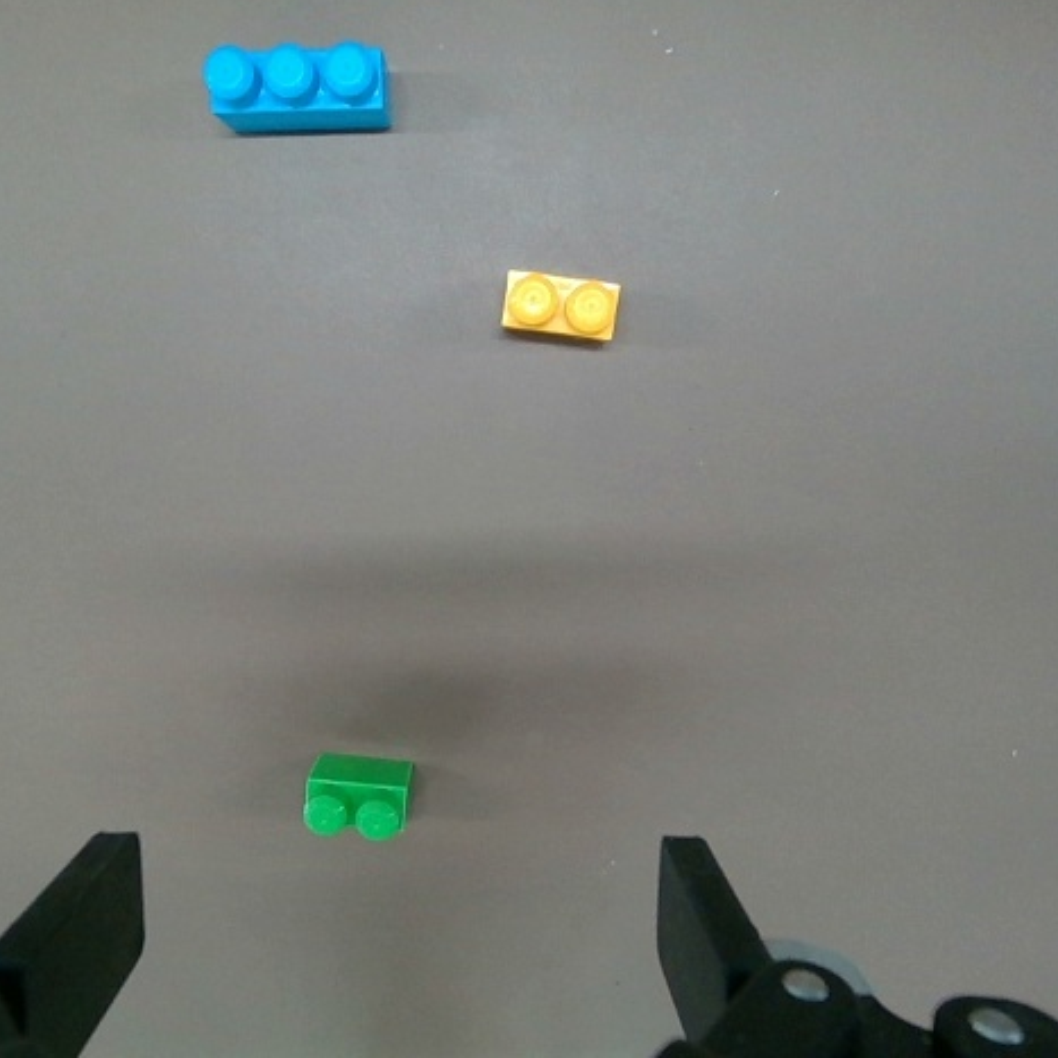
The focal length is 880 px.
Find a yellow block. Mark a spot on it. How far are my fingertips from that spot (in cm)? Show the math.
Where the fingertips would meet: at (405, 856), depth ≈ 16.4 cm
Yellow block: at (551, 304), depth ≈ 47.4 cm
Forward = object depth − fingertip depth = 47.4 − 16.4 = 31.0 cm
Right of the fingertips ≈ 6.0 cm
Down from the fingertips ≈ -18.1 cm
Distance = √(forward² + right² + down²) = √(31.0² + 6.0² + (-18.1)²) = 36.4 cm
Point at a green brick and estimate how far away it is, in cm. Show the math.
Pixel: (365, 791)
Edges: (306, 792), (409, 802)
Apparent size = √((409 − 306)² + (802 − 792)²) = 103 px
True size ≈ 6.4 cm
Distance = focal length × true size / apparent size = 880 × 6.4 / 103 = 54.7 cm
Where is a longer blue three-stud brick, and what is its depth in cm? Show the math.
Pixel: (284, 89)
Edges: (209, 90), (388, 85)
Apparent size = √((388 − 209)² + (90 − 85)²) = 179 px
True size ≈ 9.5 cm
Distance = focal length × true size / apparent size = 880 × 9.5 / 179 = 46.7 cm
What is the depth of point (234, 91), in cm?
46.2
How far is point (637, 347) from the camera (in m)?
0.526
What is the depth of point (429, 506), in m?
0.548
